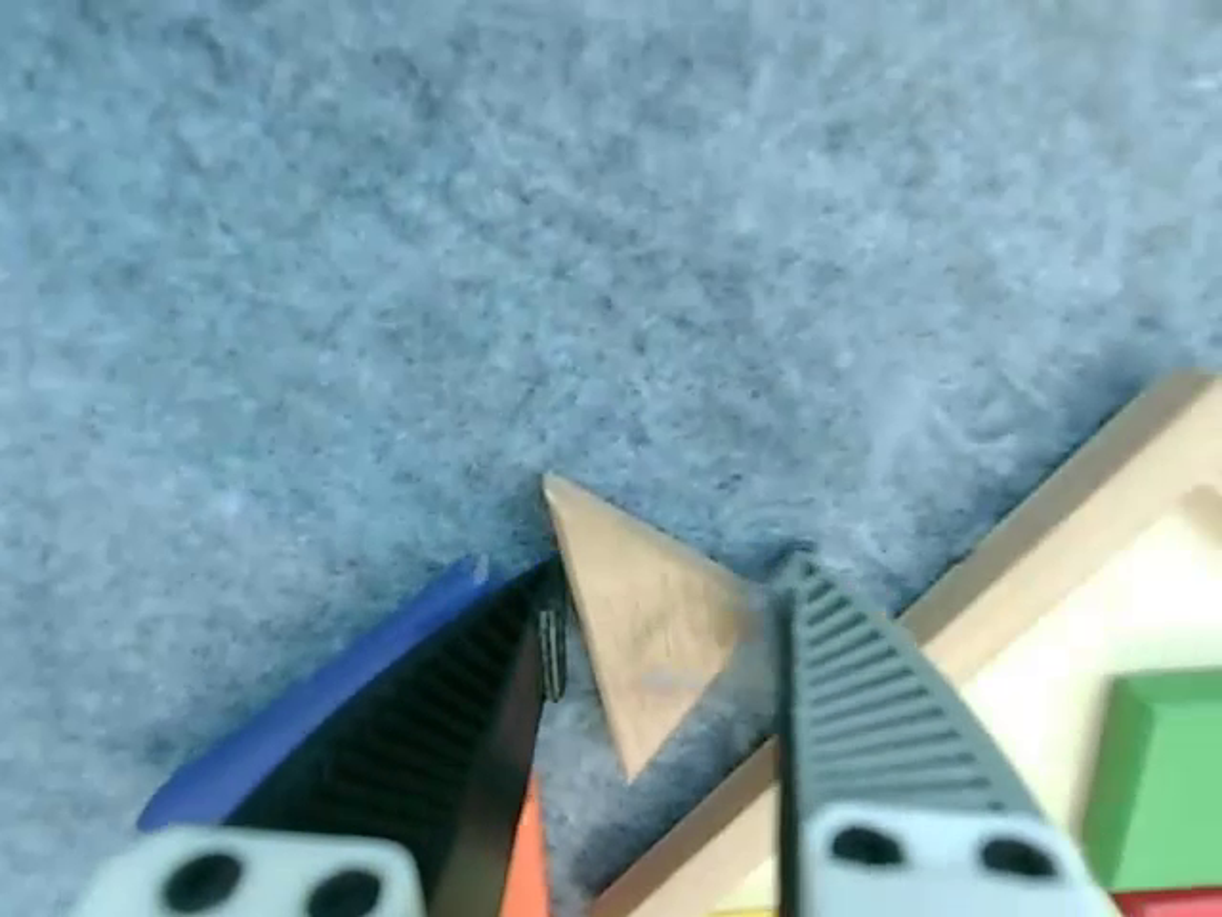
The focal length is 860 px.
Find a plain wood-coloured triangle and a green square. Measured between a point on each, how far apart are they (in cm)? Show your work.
Plain wood-coloured triangle: pixel (663, 610), depth ≈ 11.7 cm
Green square: pixel (1152, 822), depth ≈ 12.5 cm
Difference in the image plane ≈ 7.8 cm
Depth difference = 12.5 - 11.7 = 0.8 cm
Total distance = √(difference in the image plane² + depth difference²) = √(7.8² + 0.8²) = 7.8 cm
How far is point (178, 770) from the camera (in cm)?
12.2
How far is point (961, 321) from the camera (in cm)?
11.0
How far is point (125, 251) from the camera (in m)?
0.102
